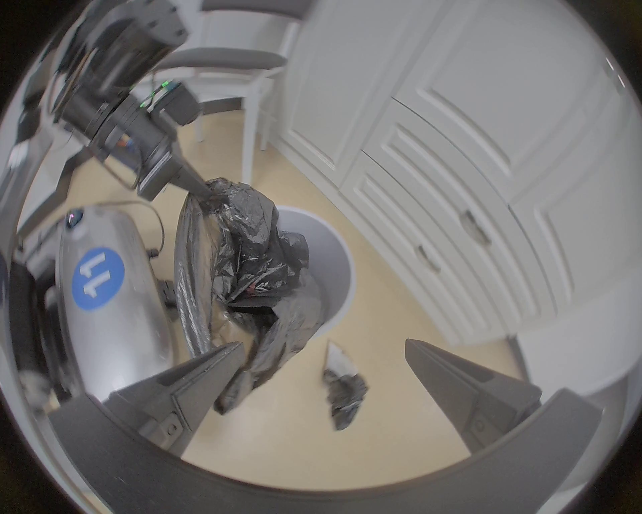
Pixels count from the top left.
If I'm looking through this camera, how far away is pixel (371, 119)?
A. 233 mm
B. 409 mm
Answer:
B. 409 mm
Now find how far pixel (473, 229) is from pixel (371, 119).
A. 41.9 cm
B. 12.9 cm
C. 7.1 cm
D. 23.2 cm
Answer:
A. 41.9 cm
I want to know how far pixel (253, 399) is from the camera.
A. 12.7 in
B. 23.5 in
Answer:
A. 12.7 in
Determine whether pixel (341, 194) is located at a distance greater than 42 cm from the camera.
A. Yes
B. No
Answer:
A. Yes
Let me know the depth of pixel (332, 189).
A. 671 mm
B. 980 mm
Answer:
A. 671 mm
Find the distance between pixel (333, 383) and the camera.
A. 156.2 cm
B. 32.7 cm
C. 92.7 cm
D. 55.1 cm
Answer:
B. 32.7 cm
